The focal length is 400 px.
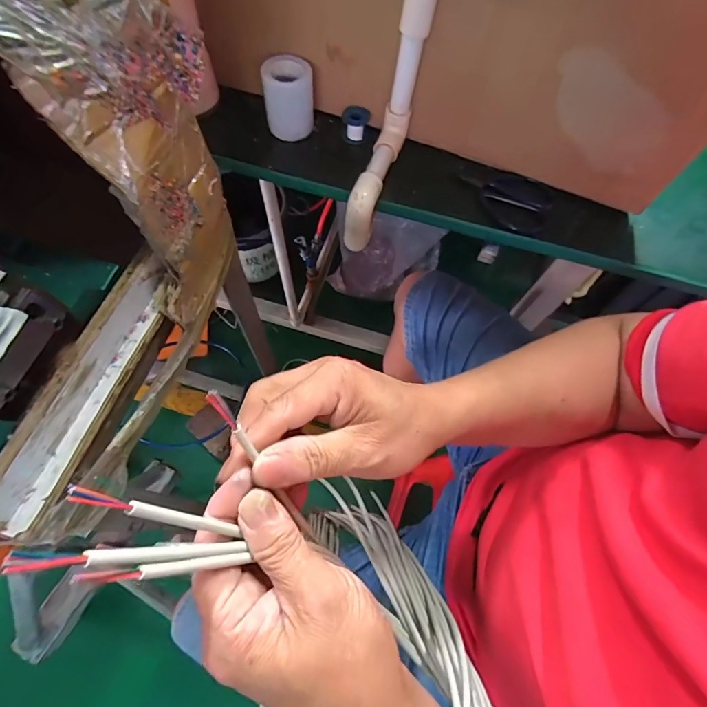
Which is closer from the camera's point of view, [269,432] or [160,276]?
[269,432]

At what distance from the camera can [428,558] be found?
17.58 inches

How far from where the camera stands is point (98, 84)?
22.7cm

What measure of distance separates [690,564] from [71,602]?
94.2 centimetres

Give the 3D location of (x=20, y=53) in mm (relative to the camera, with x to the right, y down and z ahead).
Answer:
(-166, -149, 201)

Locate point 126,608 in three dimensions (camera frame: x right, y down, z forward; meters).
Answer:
(-0.492, 0.552, 0.873)

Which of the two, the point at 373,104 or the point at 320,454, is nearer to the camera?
the point at 320,454

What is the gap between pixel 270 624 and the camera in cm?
18.4

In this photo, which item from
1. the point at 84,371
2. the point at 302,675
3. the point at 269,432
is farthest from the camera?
the point at 84,371

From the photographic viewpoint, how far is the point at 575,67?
12.45 inches

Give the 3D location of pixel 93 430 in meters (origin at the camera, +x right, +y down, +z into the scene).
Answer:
(-0.191, 0.057, 0.295)

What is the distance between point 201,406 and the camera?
1.043 meters

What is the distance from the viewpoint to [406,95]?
1.284ft

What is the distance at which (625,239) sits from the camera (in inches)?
16.58

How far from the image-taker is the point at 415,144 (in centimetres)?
45.4

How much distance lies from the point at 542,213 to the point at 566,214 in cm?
2.8

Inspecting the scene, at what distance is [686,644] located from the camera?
0.635 feet

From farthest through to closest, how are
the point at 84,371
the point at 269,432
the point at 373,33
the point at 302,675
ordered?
the point at 373,33
the point at 84,371
the point at 269,432
the point at 302,675

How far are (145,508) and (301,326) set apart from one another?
2.890 ft

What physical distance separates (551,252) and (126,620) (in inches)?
42.53

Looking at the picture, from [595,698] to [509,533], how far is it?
124mm

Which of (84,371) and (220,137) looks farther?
(220,137)

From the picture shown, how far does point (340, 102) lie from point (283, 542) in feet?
1.447
